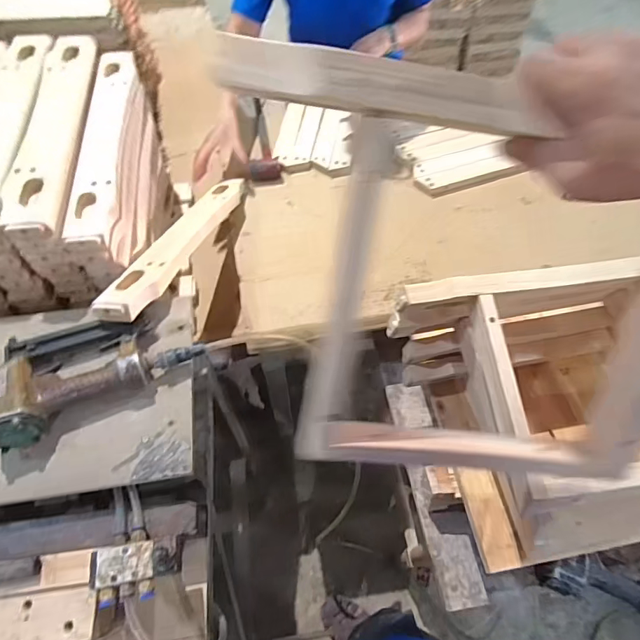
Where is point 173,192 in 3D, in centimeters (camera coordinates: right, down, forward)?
(-36.2, -31.3, 107.6)

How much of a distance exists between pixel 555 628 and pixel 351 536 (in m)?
0.625

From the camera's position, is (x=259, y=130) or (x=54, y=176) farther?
(x=259, y=130)

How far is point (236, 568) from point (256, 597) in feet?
0.783

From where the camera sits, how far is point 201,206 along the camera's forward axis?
2.825 ft

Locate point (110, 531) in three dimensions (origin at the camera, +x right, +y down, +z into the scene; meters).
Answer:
(-0.268, 0.272, 0.554)

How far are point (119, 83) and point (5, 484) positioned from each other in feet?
2.318

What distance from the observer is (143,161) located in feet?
2.823

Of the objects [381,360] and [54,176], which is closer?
[54,176]

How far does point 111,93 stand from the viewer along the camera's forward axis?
31.60 inches

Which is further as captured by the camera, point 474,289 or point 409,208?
point 409,208

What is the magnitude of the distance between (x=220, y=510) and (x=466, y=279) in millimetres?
877

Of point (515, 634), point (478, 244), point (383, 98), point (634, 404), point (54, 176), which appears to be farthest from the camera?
point (515, 634)

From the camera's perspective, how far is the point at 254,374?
1.034 meters

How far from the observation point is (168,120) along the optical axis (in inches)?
51.11

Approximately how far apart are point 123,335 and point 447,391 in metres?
0.550

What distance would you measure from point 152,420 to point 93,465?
88 millimetres

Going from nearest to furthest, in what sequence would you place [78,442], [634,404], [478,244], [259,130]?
1. [634,404]
2. [78,442]
3. [478,244]
4. [259,130]

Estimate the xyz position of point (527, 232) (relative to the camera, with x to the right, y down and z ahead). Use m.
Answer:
(0.424, -0.177, 0.891)

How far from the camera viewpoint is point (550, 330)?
2.469 feet

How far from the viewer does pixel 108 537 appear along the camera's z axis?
553mm

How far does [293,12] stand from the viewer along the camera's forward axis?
1.053 m

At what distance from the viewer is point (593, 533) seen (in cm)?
62.2
